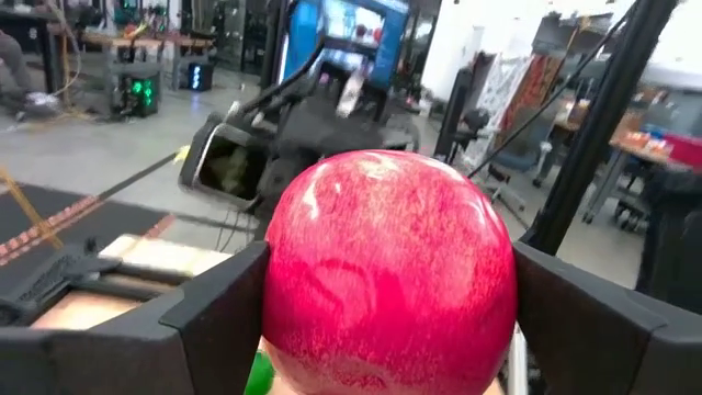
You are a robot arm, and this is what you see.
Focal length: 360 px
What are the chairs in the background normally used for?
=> Sitting on
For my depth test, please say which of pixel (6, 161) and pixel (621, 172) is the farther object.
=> Pixel (621, 172).
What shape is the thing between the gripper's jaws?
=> It is roundish, almost like a sphere.
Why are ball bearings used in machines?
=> They reduce friction between moving parts.
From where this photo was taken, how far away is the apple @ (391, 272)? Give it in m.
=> 0.08 m.
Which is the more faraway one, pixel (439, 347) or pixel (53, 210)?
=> Pixel (53, 210).
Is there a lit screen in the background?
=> Yes, a lit screen is visible in the background.
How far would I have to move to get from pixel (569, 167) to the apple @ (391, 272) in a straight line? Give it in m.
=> 0.51 m.
